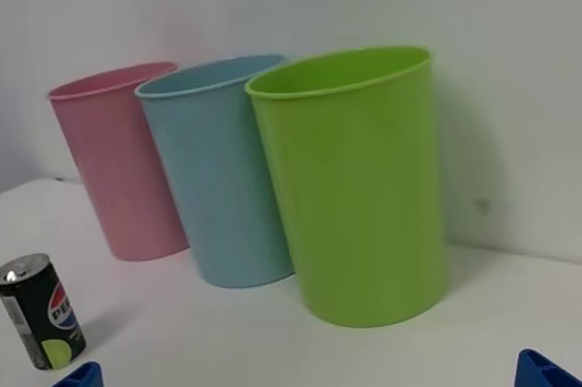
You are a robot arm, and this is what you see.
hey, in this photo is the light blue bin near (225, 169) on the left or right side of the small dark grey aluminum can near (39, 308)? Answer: Right
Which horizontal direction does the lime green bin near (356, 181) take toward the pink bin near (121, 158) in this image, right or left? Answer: Left
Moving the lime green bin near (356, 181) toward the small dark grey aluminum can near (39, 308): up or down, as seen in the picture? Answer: Down
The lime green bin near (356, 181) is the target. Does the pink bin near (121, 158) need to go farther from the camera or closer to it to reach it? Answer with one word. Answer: Closer
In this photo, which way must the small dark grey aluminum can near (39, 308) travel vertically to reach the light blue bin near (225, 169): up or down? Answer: Up
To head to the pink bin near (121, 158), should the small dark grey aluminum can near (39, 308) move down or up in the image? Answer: Up
